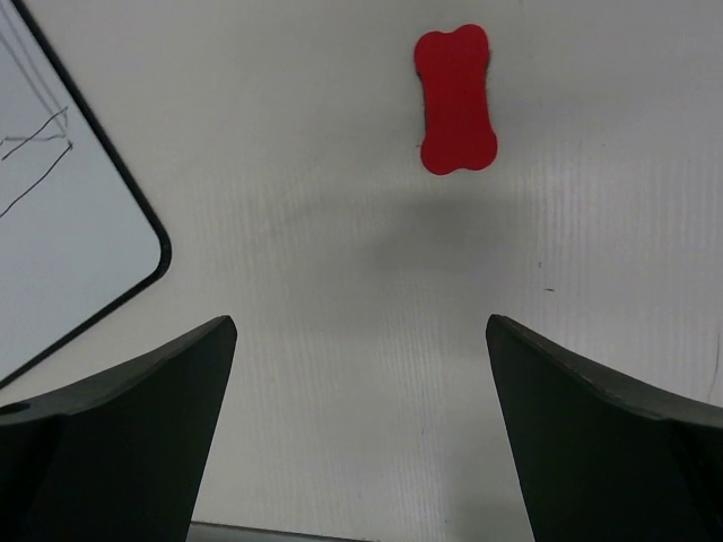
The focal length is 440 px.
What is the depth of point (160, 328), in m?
0.314
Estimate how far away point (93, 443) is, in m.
0.074
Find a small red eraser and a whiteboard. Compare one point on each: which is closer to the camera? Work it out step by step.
Small red eraser: pixel (460, 140), depth: about 22.8 cm
Whiteboard: pixel (84, 243), depth: about 31.5 cm
Comparison: 22.8 < 31.5
Closer: small red eraser
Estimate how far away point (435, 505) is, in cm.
29.2
